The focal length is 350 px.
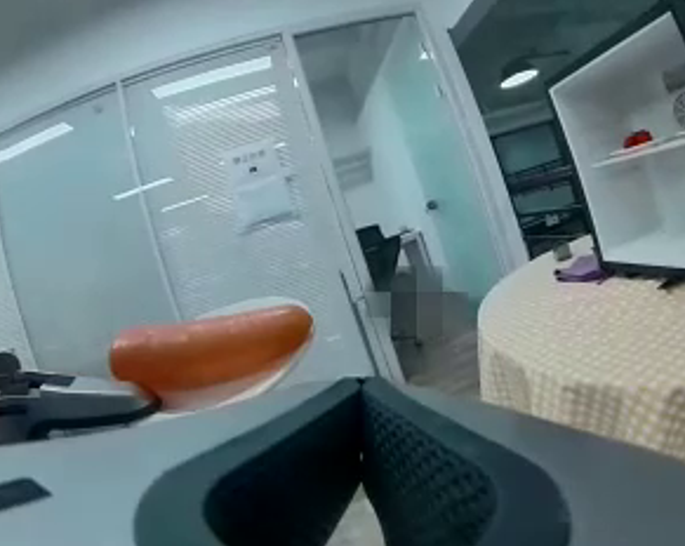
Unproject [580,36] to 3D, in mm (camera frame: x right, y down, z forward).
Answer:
(2715, -2623, 2987)

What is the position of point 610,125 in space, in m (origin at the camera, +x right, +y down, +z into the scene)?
(0.590, -0.306, 0.614)

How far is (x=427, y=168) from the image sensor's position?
2.660 meters

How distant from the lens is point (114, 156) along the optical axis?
1778mm

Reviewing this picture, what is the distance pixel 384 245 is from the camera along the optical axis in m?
2.218

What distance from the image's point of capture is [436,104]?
2.103 m

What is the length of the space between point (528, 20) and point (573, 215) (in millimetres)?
2254

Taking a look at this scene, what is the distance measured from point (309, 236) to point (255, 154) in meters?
0.545

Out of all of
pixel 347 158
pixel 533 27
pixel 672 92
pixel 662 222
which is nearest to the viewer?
pixel 672 92

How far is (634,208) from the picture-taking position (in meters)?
0.638

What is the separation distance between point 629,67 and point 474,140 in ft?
4.898

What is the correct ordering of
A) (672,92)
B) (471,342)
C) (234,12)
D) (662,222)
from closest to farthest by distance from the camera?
(672,92) < (662,222) < (234,12) < (471,342)

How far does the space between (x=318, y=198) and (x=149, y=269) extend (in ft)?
3.341

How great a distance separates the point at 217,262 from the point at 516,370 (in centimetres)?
166.3

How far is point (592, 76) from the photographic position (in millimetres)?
531

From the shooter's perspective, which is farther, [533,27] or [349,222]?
[533,27]

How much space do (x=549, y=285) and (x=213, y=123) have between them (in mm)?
1815

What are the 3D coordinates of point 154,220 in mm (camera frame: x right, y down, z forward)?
(-1040, -267, 1839)

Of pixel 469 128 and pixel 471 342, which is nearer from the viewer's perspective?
pixel 469 128

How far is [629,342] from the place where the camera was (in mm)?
437

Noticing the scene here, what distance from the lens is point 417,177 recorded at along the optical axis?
2934mm

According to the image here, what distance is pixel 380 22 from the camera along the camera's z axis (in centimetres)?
186.8

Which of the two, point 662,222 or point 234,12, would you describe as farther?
point 234,12
